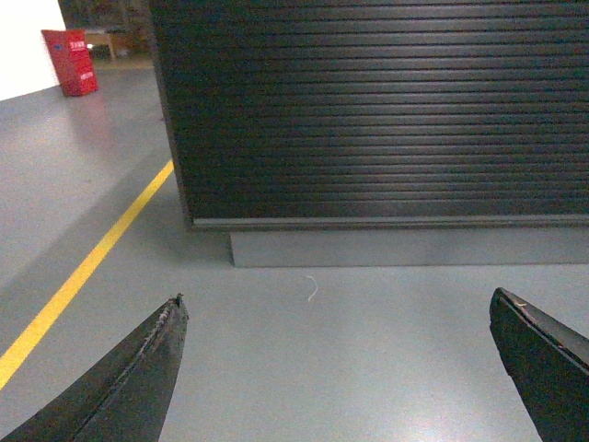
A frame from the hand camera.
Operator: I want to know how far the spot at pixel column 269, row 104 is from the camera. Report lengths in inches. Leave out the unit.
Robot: 31.1
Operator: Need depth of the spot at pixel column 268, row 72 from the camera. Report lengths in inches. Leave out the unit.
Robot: 29.9
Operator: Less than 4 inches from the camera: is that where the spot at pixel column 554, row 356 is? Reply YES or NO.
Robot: YES
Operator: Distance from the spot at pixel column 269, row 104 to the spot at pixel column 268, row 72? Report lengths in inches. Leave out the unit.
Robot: 2.5
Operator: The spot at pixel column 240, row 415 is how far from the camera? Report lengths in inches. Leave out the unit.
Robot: 26.8
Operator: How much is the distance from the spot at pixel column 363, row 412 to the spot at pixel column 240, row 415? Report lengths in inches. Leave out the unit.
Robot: 9.0
